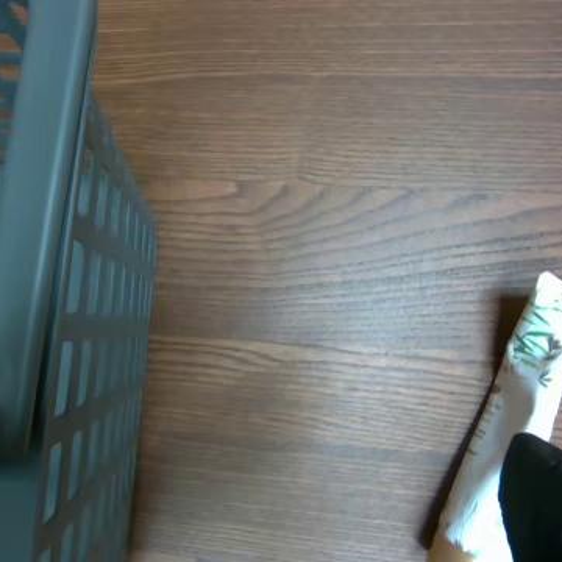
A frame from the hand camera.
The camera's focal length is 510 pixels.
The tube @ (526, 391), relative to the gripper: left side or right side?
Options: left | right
right
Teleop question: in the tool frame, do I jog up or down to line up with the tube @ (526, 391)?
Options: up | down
down
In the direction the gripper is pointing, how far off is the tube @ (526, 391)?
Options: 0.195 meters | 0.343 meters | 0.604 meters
0.195 meters
